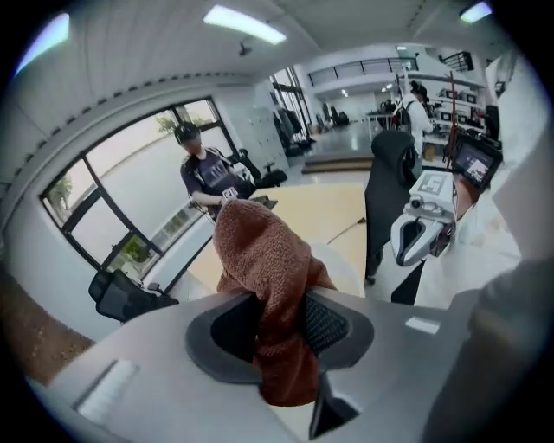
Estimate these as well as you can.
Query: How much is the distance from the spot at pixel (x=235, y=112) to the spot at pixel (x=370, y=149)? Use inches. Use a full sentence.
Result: The distance separating the spot at pixel (x=235, y=112) and the spot at pixel (x=370, y=149) is roughly 131.2 in.
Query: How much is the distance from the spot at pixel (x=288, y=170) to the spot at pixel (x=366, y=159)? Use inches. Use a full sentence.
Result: The distance separating the spot at pixel (x=288, y=170) and the spot at pixel (x=366, y=159) is roughly 79.3 in.
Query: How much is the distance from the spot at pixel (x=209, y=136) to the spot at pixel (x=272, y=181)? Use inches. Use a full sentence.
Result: The distance separating the spot at pixel (x=209, y=136) and the spot at pixel (x=272, y=181) is roughly 69.3 in.
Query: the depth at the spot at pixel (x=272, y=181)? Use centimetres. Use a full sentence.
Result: The spot at pixel (x=272, y=181) is at a depth of 217.0 cm.
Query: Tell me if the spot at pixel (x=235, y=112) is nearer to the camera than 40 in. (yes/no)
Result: No
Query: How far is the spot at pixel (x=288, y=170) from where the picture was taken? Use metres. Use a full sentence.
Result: Measured from the camera, the spot at pixel (x=288, y=170) is 3.545 m away.
